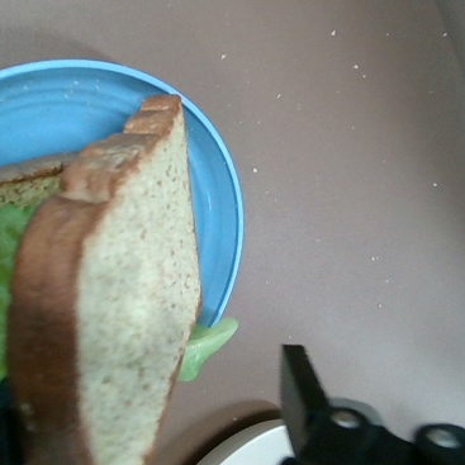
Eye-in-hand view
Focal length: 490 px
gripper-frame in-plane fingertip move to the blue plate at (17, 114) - 64 millimeters left, 85 millimeters up.
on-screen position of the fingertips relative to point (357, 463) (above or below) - Above.
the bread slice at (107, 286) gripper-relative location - 10 millimeters left, 42 millimeters up, 50 millimeters back.
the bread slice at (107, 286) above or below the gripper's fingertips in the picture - Above.
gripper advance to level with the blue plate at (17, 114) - 47 millimeters.
